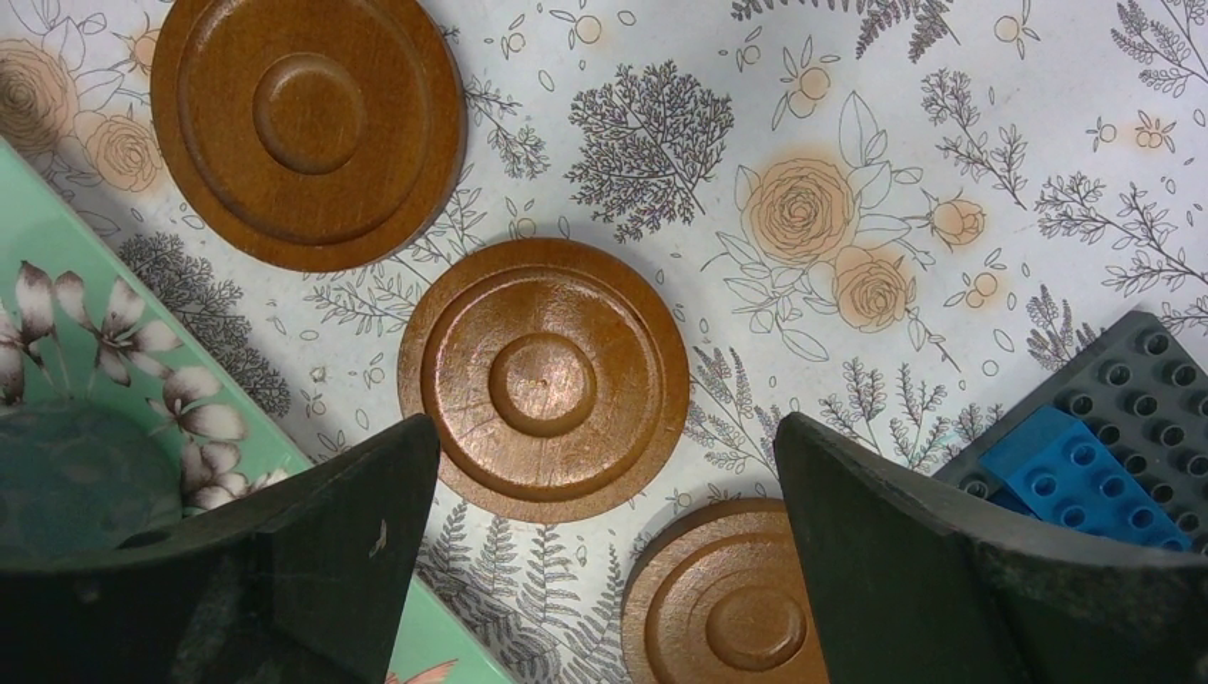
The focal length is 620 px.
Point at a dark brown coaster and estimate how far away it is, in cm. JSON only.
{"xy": [543, 359], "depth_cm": 23.2}
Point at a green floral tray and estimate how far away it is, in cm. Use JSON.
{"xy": [99, 348], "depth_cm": 23.9}
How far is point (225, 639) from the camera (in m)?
0.07
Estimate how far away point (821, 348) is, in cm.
23.4
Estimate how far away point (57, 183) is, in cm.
23.1
